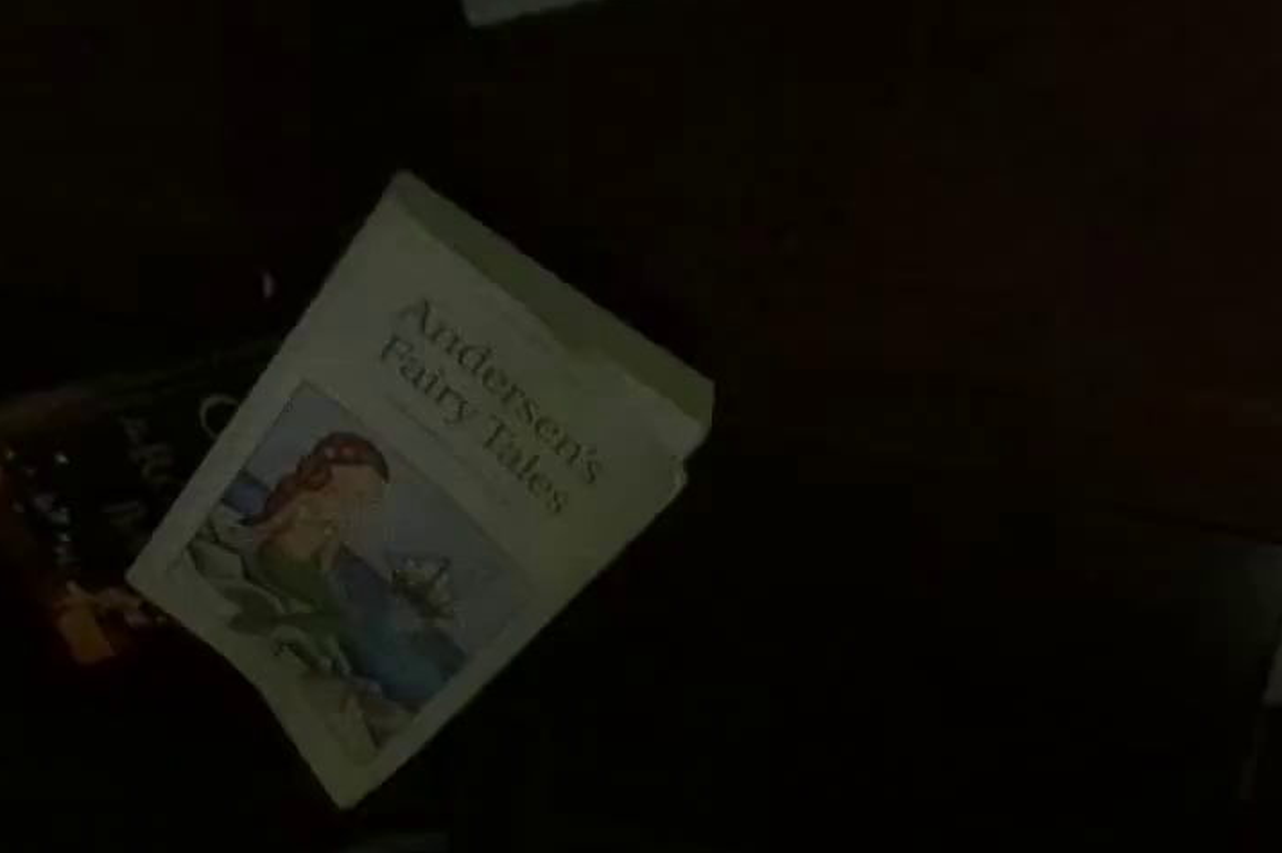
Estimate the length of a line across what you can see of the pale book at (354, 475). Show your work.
Actual size ≈ 13.1 cm
Opposite edges: (244, 399), (556, 615)
Apparent size = sqrt((556 - 244)^2 + (615 - 399)^2) = 379 px
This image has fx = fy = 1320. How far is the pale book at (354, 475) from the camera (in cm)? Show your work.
Depth = focal length * actual size / apparent size = 1320 * 13.1 / 379 = 45.6 cm
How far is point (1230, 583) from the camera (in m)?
0.499
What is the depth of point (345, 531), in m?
0.473
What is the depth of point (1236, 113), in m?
0.406
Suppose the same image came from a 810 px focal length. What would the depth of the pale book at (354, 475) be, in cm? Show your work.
Depth = focal length * actual size / apparent size = 810 * 13.1 / 379 = 28.0 cm
